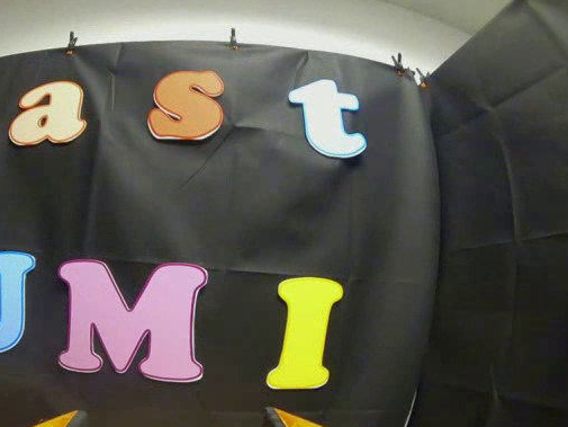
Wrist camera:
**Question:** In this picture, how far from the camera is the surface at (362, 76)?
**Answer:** 110.7 cm.

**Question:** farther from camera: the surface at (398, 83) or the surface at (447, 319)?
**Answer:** The surface at (398, 83).

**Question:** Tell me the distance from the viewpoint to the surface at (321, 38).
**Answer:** 118.6 cm.

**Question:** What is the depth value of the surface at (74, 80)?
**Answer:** 81.7 cm.

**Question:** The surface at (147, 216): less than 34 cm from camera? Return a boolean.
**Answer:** False

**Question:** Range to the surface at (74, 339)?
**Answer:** 64.9 cm.

